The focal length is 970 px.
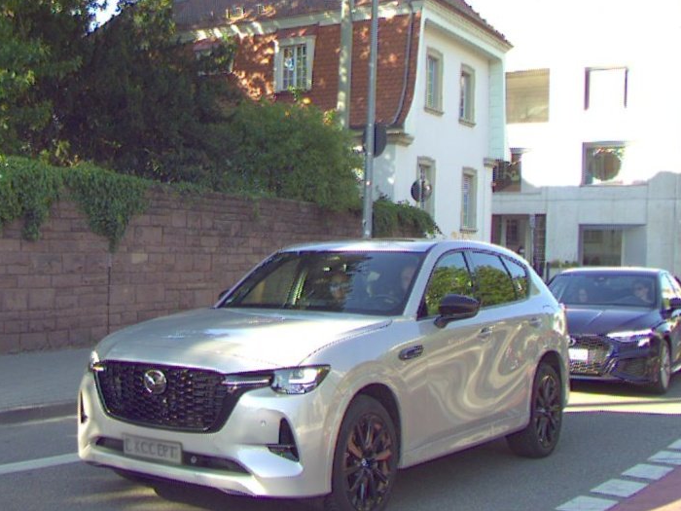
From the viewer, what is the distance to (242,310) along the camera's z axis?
645 centimetres

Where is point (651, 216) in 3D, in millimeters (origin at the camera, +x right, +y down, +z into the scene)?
(12976, -1616, 46779)

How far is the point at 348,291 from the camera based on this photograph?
312 inches

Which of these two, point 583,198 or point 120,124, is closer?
point 120,124

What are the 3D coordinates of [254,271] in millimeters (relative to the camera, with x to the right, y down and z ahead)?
(-664, 118, 7553)

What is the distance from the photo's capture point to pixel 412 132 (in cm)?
2732

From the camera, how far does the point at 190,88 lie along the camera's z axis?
2078cm

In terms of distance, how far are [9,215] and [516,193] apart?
39.0 m

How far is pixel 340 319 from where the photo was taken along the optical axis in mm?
6065

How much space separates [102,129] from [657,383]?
32.7 feet

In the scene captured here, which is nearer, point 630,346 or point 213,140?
point 630,346

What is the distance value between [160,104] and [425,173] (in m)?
10.3

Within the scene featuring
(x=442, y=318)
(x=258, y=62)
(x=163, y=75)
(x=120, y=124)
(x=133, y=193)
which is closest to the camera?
(x=442, y=318)

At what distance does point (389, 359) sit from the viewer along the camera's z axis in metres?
5.94

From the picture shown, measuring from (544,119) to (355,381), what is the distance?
146ft

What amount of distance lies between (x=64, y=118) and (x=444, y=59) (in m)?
14.5

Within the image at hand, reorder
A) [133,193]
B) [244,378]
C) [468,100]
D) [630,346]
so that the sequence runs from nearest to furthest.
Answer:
[244,378] → [630,346] → [133,193] → [468,100]

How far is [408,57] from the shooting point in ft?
88.5

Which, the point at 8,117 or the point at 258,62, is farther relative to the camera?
the point at 258,62

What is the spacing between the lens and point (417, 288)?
22.1 ft

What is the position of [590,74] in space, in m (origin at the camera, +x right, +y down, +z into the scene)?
(10.76, -7.84, 47.79)

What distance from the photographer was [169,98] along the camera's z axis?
19.1 meters

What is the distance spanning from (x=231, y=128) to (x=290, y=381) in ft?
42.8
